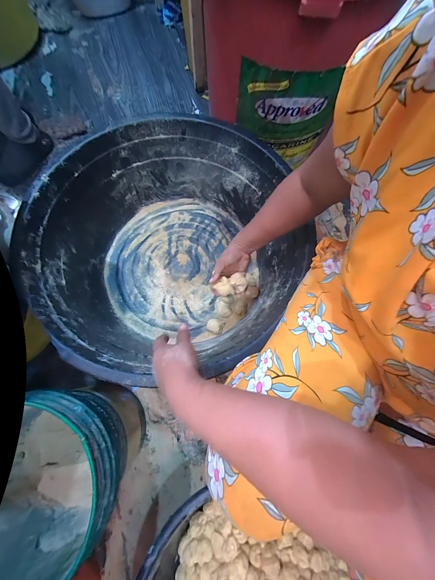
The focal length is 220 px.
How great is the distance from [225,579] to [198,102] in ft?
5.121

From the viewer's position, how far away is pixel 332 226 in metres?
0.795

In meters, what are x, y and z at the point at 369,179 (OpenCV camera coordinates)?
(0.143, -0.103, 0.203)

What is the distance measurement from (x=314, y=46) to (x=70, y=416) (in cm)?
78.6

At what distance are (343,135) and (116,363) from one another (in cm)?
50.6

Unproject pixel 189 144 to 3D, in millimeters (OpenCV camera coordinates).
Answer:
(-85, -441, 656)

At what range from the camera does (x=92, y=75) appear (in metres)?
1.045

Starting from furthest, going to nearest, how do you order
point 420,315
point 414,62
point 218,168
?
1. point 218,168
2. point 420,315
3. point 414,62

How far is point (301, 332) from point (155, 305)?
532mm

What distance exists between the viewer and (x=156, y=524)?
0.572m

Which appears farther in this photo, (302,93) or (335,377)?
(302,93)

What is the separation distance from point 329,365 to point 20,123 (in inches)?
48.02

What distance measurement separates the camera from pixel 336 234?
81.1 cm

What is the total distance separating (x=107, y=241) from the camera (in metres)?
0.767

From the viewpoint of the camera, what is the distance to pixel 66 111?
3.333ft

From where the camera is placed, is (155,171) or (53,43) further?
(53,43)

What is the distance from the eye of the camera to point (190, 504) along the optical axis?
45.8 centimetres

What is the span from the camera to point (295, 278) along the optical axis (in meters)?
0.506

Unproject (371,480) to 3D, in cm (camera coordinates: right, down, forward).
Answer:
(10.8, 13.4, 15.2)

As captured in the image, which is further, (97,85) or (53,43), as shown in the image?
(53,43)

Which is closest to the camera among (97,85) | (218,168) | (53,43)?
(218,168)

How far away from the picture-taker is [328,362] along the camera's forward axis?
261 mm

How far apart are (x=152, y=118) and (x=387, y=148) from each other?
637 mm
